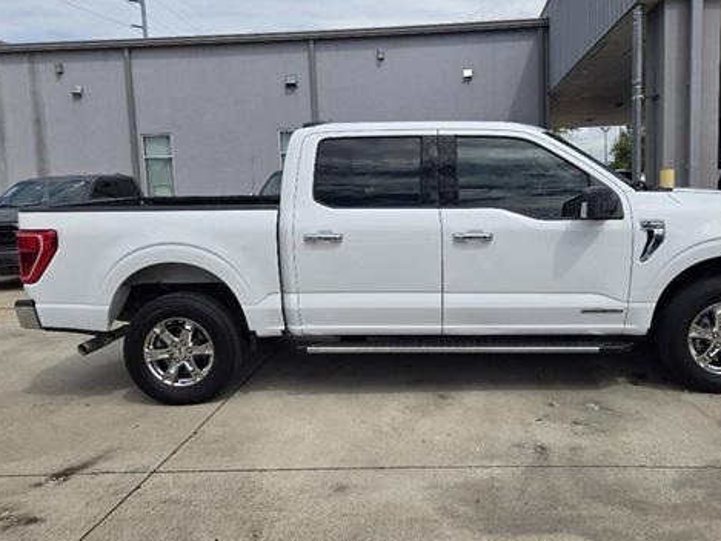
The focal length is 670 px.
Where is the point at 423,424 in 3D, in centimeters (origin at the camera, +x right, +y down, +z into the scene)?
(43, 103, 446)

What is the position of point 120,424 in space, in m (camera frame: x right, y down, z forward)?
(-1.67, 1.08, 4.82)

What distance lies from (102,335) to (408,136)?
9.15 ft

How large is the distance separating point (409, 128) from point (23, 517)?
3.40 meters

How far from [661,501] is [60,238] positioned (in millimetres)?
4307

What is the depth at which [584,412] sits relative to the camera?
4.51m

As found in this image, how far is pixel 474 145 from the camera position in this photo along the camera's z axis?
4833mm

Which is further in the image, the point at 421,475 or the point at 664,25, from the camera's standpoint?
the point at 664,25

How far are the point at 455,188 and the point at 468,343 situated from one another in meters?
1.13

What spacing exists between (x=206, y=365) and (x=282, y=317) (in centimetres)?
71

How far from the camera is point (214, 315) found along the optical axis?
4.97 metres

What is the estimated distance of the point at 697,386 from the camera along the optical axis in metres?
4.71

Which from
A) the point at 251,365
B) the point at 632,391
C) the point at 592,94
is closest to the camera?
the point at 632,391

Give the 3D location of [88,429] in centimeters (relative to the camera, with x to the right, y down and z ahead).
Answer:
(-187, 109, 477)

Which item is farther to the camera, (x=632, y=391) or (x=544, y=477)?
(x=632, y=391)

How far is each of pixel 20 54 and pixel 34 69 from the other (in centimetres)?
53

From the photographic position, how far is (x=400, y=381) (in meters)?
5.36

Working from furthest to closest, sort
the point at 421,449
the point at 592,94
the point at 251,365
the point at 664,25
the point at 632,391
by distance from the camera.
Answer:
the point at 592,94 → the point at 664,25 → the point at 251,365 → the point at 632,391 → the point at 421,449

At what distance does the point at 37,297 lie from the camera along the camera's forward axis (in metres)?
5.09

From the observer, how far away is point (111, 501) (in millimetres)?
3661

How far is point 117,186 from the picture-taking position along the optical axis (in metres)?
12.6

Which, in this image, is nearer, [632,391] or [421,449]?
[421,449]

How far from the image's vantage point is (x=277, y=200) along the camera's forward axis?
17.3ft
